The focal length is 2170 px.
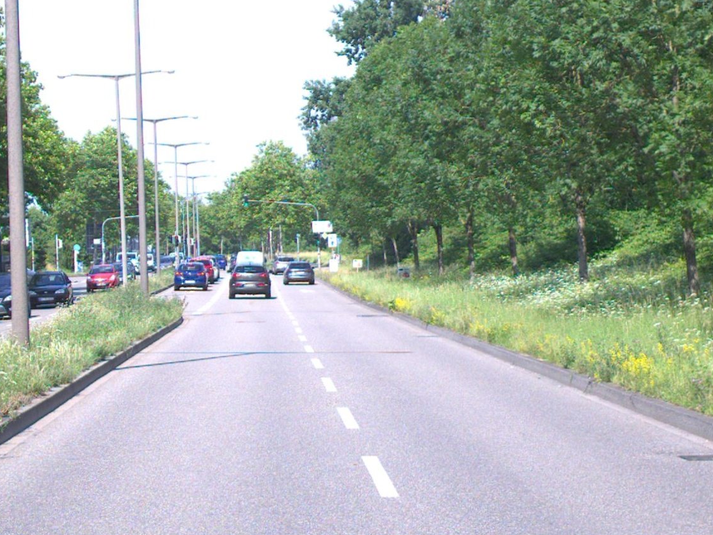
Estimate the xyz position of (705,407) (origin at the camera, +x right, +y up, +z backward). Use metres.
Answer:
(3.30, -1.31, -20.69)

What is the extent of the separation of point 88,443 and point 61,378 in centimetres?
463

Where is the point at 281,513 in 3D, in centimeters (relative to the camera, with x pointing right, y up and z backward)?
(-45, -148, -1316)

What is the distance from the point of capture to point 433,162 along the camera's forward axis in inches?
2737

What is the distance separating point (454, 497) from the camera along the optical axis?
46.1ft

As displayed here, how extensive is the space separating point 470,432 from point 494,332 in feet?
71.3

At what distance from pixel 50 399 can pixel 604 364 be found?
8.56 metres

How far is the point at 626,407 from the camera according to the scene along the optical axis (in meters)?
23.1

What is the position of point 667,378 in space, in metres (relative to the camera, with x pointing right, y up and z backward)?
(3.27, -1.16, -23.02)

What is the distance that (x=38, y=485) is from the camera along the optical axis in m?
14.7

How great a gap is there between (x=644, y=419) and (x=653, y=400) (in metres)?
1.69

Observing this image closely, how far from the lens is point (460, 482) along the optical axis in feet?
49.2

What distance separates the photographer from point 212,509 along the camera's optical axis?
525 inches

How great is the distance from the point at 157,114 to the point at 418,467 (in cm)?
4761

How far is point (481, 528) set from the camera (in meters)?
12.5

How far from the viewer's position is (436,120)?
70.3 metres

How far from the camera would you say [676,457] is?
1745 cm
